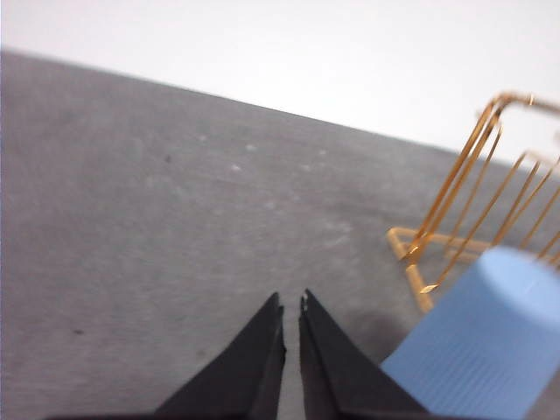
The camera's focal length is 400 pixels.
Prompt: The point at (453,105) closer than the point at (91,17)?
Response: Nope.

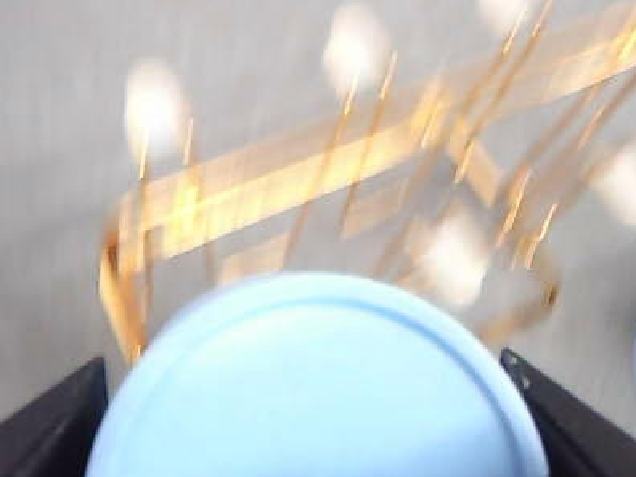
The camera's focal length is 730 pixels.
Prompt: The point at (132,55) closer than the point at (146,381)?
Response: Nope.

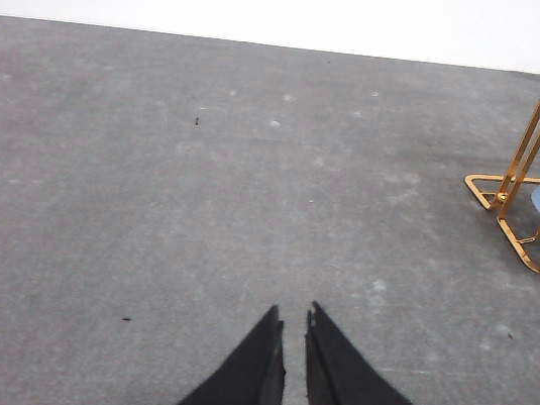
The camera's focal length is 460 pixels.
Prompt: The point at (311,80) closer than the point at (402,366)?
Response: Nope.

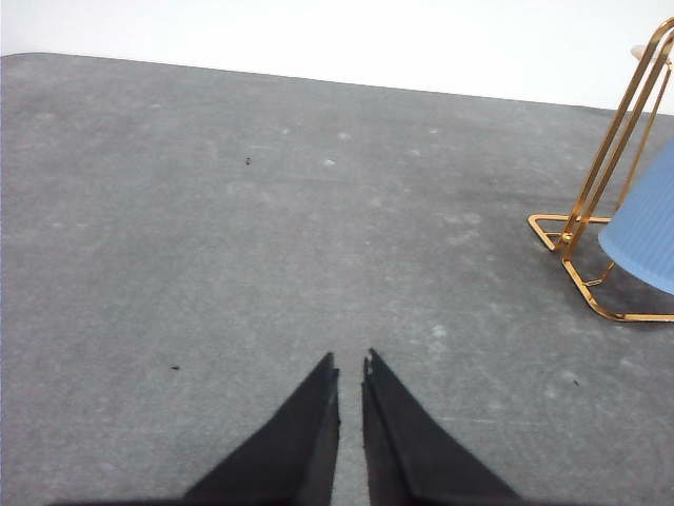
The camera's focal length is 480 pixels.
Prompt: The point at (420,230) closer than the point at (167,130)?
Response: Yep.

